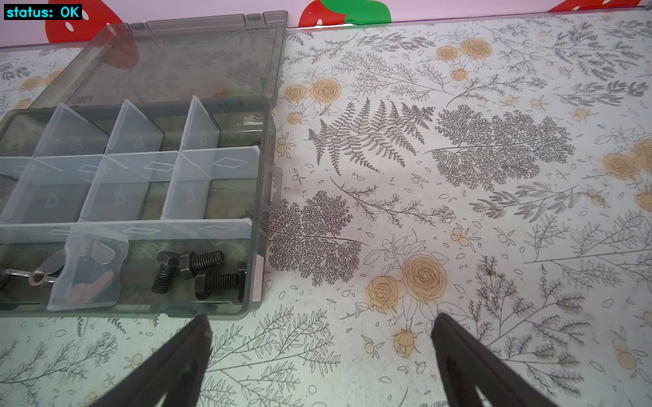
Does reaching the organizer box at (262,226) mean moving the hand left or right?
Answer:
left
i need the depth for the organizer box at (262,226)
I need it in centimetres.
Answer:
around 20.2 cm
